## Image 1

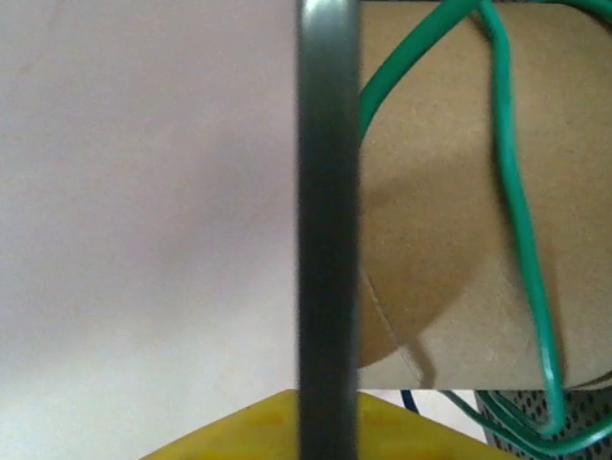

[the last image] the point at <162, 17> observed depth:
30.3 cm
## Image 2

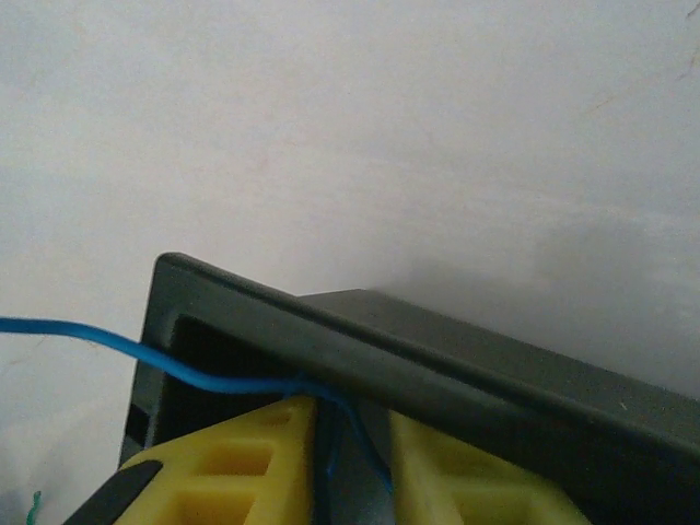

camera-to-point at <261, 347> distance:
7.3 cm
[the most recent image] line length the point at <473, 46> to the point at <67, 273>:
22.9 cm
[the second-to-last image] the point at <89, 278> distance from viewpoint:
29.0 cm
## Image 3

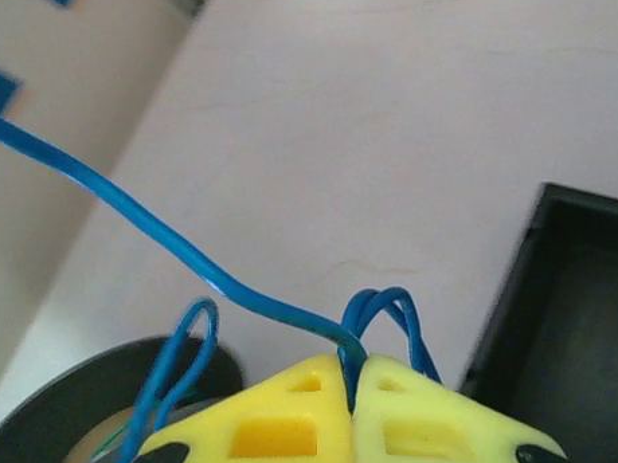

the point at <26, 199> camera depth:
71.5 cm
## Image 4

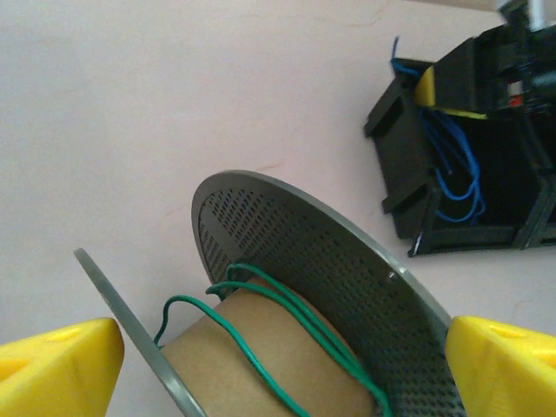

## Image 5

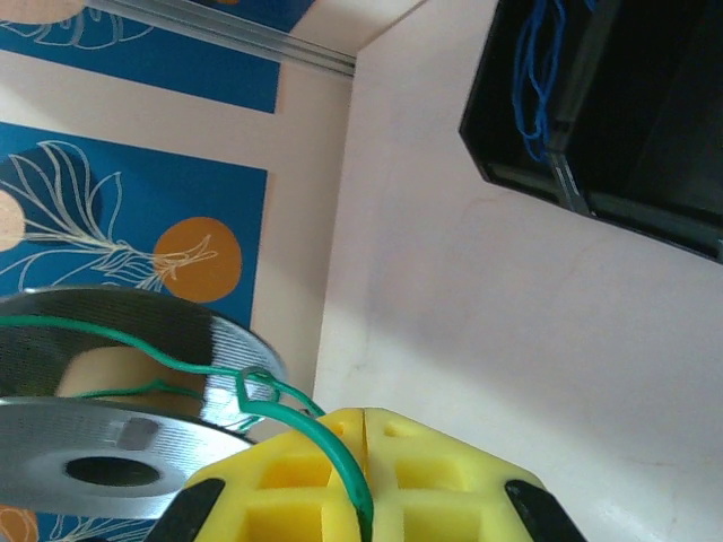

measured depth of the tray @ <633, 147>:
32.3 cm
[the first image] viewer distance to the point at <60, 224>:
28.7 cm
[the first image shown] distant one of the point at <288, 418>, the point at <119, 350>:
the point at <119, 350>
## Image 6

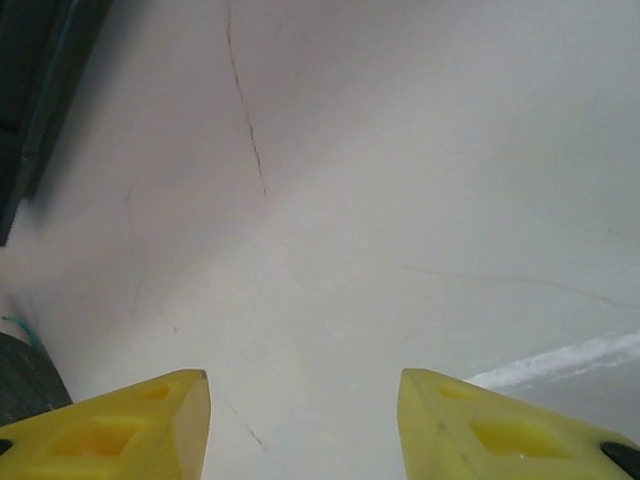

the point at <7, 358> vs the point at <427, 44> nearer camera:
the point at <427, 44>
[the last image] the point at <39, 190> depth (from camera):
30.6 cm
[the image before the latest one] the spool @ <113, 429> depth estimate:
20.8 cm
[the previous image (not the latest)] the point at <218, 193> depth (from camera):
83.6 cm
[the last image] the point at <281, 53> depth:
15.7 cm
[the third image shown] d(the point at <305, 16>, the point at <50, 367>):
51.0 cm
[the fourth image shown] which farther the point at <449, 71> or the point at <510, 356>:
the point at <449, 71>
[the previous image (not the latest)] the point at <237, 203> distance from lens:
85.3 cm
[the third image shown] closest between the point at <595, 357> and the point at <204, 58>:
the point at <595, 357>
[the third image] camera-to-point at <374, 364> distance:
8.7 cm
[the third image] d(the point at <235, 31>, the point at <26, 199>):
35.3 cm
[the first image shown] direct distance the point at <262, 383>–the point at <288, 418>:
23.9 cm
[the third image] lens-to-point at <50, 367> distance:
64.5 cm
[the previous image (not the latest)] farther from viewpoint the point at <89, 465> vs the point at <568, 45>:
the point at <568, 45>
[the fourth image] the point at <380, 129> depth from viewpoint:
35.4 cm
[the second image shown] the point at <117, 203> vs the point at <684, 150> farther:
the point at <117, 203>
